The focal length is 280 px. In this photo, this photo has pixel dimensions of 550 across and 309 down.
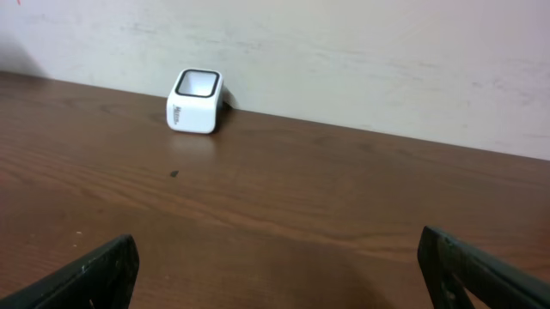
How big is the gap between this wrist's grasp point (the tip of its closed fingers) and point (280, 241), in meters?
0.223

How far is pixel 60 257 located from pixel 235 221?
0.173 metres

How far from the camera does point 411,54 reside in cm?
49.1

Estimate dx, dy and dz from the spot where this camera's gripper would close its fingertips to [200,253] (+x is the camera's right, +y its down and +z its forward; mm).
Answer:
(-73, 68, 190)

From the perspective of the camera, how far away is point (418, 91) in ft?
1.699

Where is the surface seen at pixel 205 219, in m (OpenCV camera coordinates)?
(-0.078, 0.077, 0.326)

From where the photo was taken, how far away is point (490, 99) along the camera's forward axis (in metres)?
0.501

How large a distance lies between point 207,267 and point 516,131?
0.599m

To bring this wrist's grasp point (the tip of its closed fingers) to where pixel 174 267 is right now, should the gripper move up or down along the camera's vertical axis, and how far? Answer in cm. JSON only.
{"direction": "down", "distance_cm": 7.5}

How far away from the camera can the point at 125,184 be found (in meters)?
0.365

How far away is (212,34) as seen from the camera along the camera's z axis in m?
0.543

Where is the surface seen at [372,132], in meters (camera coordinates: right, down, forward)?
(0.206, -0.043, 0.575)

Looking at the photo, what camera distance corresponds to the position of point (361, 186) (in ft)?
1.348

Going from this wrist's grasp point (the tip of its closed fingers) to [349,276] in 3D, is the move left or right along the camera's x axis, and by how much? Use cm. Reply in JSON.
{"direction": "right", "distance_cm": 7.7}

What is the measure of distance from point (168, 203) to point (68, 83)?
52.2 cm

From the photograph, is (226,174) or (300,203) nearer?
(300,203)

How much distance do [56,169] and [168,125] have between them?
0.616 ft

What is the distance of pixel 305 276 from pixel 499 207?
0.325 meters

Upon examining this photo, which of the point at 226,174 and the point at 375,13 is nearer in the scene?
the point at 226,174

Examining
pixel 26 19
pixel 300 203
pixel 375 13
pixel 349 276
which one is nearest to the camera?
pixel 349 276

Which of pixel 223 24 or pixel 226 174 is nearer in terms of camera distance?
pixel 226 174

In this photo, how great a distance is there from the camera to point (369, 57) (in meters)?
0.506

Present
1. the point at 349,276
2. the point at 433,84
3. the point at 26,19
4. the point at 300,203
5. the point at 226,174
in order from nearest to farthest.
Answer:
the point at 349,276 < the point at 300,203 < the point at 226,174 < the point at 433,84 < the point at 26,19

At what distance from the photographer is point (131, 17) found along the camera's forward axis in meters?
0.559

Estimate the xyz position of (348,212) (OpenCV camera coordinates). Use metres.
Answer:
(0.098, 0.076, 0.360)

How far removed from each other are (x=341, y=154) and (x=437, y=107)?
21.7 cm

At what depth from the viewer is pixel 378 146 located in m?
0.528
